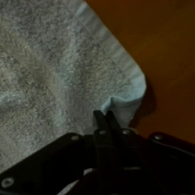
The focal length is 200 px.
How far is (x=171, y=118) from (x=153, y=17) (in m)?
0.092

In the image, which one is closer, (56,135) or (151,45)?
(151,45)

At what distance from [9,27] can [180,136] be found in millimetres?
186

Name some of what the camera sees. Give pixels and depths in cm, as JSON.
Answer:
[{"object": "white cloth", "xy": [2, 78], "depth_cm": 17.9}]

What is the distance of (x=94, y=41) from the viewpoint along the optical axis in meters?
0.167

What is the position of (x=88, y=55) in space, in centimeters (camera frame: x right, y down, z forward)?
(-0.8, -3.6, 17.1)

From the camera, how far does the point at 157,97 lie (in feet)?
0.619

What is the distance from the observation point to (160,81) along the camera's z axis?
0.183 meters

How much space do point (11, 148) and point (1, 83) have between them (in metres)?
0.078

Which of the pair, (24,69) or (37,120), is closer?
(24,69)

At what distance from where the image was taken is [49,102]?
18.8cm

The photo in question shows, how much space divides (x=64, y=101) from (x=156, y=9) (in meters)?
0.108

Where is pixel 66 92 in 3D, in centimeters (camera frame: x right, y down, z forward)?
(-2.9, -0.5, 18.4)

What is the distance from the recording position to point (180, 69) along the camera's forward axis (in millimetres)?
179

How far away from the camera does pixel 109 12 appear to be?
16.2 centimetres

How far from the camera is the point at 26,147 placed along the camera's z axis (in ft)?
0.684

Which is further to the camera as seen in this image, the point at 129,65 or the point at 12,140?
the point at 12,140

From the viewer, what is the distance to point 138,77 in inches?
7.04
